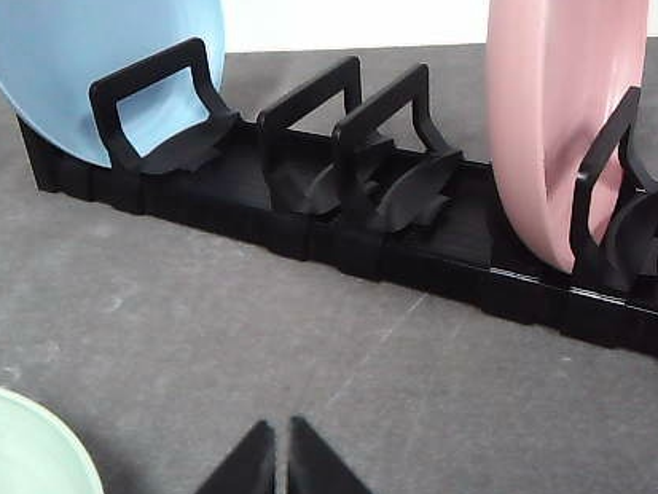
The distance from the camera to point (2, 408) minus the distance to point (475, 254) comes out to -0.113 metres.
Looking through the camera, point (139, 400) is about 0.300 metres away.
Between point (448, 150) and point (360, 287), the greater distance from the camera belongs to point (448, 150).
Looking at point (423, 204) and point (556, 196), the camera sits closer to point (556, 196).
